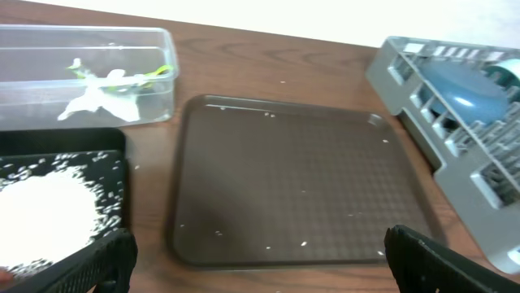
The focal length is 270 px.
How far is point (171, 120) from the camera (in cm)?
44.5
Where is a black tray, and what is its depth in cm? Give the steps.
Location: (296, 185)
Opposite edges: (174, 178), (426, 202)
Span in the image = sqrt((426 - 174)**2 + (202 - 178)**2) = 253 px
Real span ~ 41.3 cm
Distance = focal length * real span / span in the image = 270 * 41.3 / 253 = 44.1 cm
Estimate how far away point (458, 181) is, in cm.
43.9
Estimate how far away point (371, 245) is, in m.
0.376
